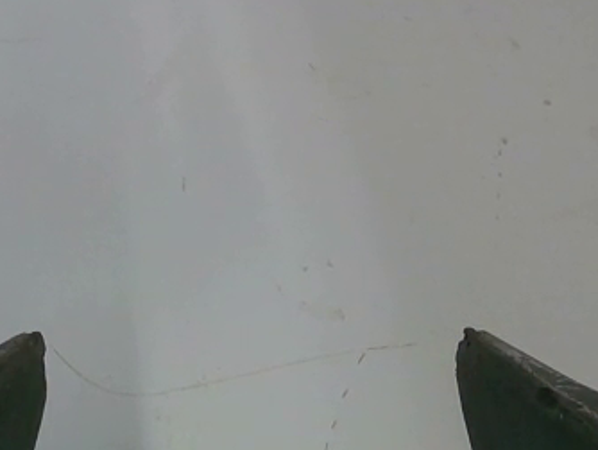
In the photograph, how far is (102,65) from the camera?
1.314ft

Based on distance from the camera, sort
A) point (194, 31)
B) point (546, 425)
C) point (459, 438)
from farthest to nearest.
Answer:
point (194, 31) → point (459, 438) → point (546, 425)

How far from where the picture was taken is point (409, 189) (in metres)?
0.38

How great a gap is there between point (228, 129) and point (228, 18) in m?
0.09

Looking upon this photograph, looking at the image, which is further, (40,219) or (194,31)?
(194,31)

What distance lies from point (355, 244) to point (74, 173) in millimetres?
148

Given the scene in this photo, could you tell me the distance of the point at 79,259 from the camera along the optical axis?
0.33 meters

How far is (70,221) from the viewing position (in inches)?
13.32

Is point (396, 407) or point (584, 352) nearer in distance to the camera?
point (396, 407)

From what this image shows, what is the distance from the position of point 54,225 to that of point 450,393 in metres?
0.20

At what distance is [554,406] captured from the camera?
0.10m

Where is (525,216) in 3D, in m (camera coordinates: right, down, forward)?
(0.121, -0.004, 0.383)

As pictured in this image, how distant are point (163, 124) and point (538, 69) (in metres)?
0.24

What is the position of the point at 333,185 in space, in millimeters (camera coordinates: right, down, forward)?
(18, -20, 375)

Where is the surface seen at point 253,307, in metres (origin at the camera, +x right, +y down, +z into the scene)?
(-0.022, 0.039, 0.327)

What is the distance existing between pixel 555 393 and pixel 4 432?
0.09 m

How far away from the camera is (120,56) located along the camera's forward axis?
407 mm

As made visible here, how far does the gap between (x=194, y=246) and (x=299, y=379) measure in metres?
0.08

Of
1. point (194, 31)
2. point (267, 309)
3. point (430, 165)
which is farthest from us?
point (194, 31)

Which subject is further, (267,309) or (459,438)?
(267,309)

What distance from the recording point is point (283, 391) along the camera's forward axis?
305 millimetres

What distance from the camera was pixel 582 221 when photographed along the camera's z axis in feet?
1.27

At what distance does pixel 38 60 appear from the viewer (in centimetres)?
39.6
